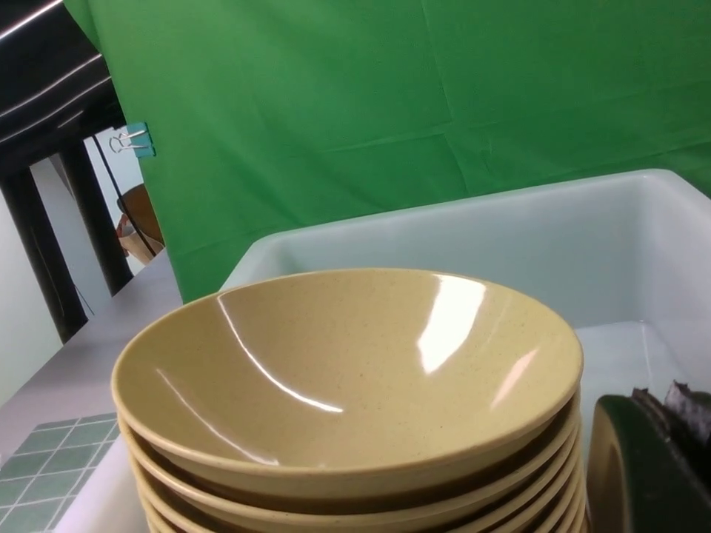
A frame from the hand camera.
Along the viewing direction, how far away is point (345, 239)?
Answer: Its depth is about 0.668 meters.
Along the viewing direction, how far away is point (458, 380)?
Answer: Its depth is about 0.374 meters.
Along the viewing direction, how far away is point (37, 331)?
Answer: Its depth is about 1.118 meters.
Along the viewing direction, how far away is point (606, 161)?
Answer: Its depth is about 0.681 meters.
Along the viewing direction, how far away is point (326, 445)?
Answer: Its depth is about 0.362 meters.
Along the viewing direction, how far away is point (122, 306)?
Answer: Its depth is about 0.899 meters.
